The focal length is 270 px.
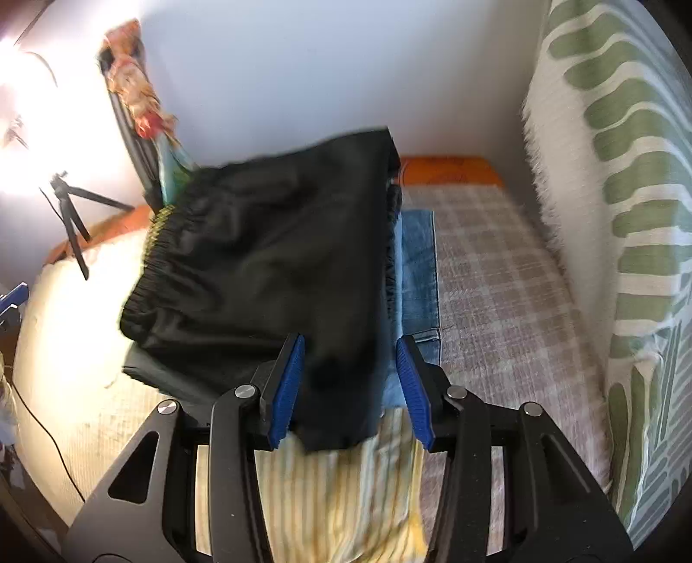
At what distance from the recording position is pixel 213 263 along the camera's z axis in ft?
0.622

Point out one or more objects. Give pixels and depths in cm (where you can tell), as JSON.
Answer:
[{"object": "green-patterned pillow", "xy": [626, 216]}, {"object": "black cable", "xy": [50, 436]}, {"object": "black pants", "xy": [268, 259], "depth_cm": 16.7}]

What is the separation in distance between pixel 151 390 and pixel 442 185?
17.00 inches

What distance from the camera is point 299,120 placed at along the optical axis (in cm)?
32.9

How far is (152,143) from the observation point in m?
0.260

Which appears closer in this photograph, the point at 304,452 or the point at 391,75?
the point at 304,452

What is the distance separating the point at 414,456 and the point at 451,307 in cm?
13.6

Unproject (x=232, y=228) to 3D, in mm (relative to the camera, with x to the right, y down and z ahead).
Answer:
(-89, -42, 196)

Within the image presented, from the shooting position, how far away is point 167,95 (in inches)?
9.95

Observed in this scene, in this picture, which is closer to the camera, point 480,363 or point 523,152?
point 480,363

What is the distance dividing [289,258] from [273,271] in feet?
0.041

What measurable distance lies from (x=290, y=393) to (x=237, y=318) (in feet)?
0.296

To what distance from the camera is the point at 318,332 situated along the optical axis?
133 mm

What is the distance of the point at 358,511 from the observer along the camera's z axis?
0.490 ft

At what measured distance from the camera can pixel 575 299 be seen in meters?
0.224

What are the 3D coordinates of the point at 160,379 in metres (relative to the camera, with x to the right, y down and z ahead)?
(-0.132, 0.069, 0.152)

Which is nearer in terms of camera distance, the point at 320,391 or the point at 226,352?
the point at 320,391

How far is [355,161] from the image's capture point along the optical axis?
0.171 meters
